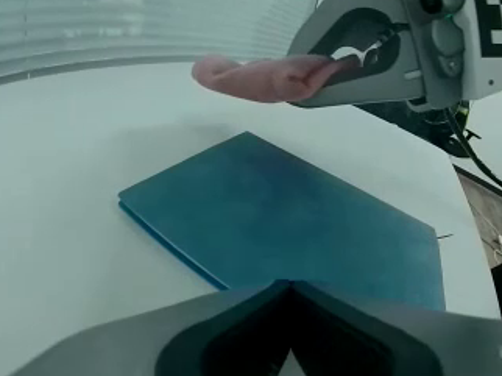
The physical width of the cloth comes out to 2.7 cm.
The distance between the camera and the cloth comes out to 14.5 cm.
Along the camera's viewing axis, the notebook is 15.4 cm out.
